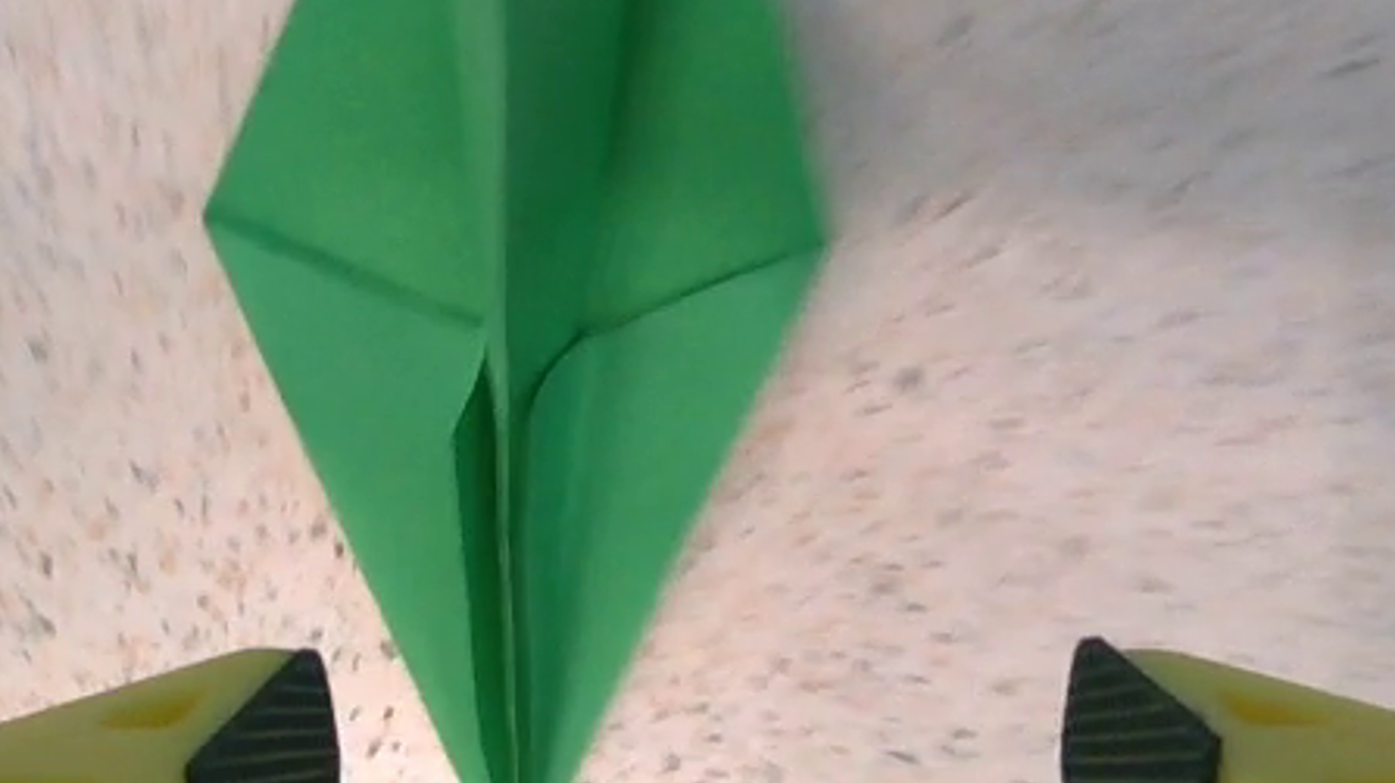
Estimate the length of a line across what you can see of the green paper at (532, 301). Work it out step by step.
Actual span: about 11.5 cm
Edges: (226, 165), (751, 398)
Apparent span = sqrt((751 - 226)^2 + (398 - 165)^2) = 574 px
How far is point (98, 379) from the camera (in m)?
0.243
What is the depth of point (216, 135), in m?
0.247
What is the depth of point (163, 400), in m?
0.242
